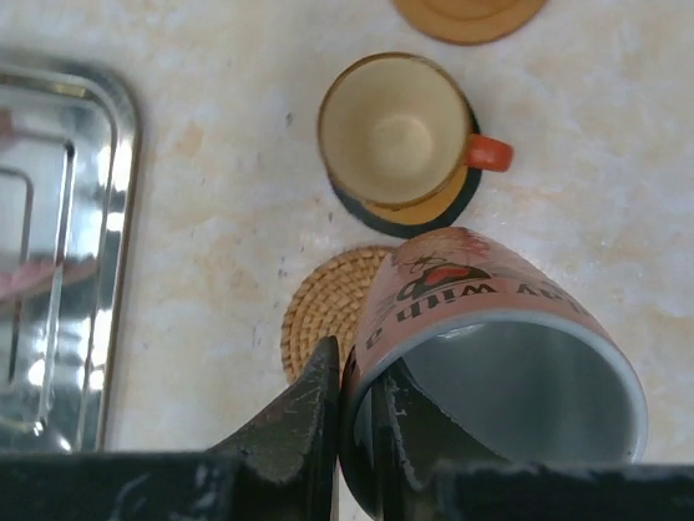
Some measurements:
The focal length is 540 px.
farther from viewpoint point [602, 420] vs point [383, 65] = point [383, 65]
point [146, 178] z-depth (mm) = 308
camera depth of point [85, 129] (mm) = 309
camera-to-point [138, 389] distance (mm) = 319
estimated depth of point [187, 200] (mm) = 306
line length point [187, 200] to point [194, 89] (mm) = 60
Euclidean distance point [383, 65] to point [602, 420] (mm) = 165
